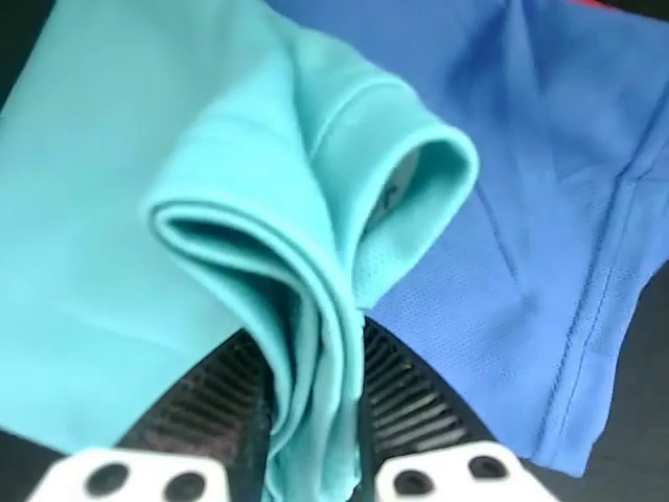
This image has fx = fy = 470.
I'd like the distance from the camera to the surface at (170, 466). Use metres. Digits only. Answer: 0.076
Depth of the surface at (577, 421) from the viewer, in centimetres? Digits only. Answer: 21.4
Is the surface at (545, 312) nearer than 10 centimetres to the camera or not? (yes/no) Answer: No.
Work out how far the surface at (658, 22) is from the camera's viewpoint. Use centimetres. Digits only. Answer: 19.5
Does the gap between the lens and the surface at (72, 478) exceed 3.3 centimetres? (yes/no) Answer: Yes.
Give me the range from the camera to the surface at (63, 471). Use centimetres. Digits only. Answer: 7.5
